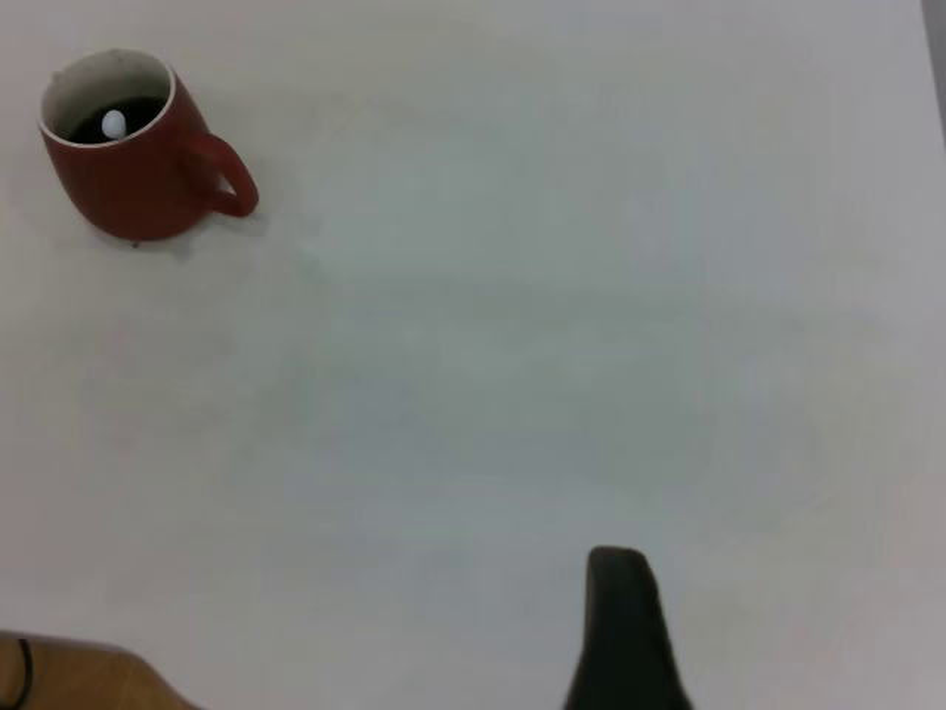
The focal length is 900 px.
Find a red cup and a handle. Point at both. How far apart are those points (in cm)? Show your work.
Red cup: pixel (145, 185), depth ≈ 53.7 cm
Handle: pixel (212, 148), depth ≈ 53.4 cm
Offset in the image plane ≈ 4.5 cm
Depth offset = 53.7 − 53.4 = 0.3 cm
Total distance = √(offset in the image plane² + depth offset²) = √(4.5² + 0.3²) = 4.5 cm
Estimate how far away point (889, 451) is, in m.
0.498
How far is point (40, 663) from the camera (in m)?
0.450
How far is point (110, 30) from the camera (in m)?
0.665
